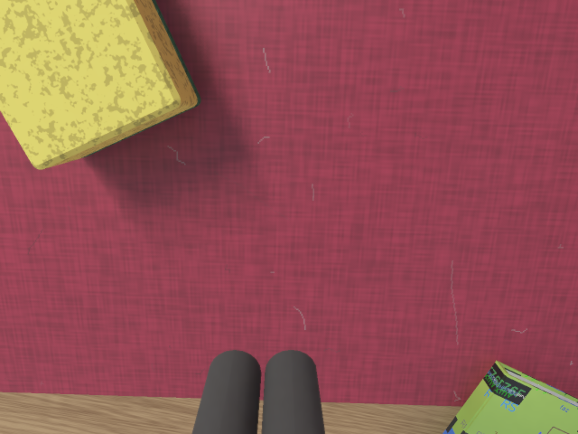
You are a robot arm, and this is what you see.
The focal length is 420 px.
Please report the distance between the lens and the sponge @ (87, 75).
15.0 cm.
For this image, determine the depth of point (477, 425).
22.1 cm.
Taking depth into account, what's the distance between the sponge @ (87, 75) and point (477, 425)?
24.4 cm.
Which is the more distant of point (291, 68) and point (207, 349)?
Point (207, 349).
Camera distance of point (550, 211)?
20.0 cm.
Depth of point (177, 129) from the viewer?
19.2 cm.
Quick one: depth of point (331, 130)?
19.1 cm.
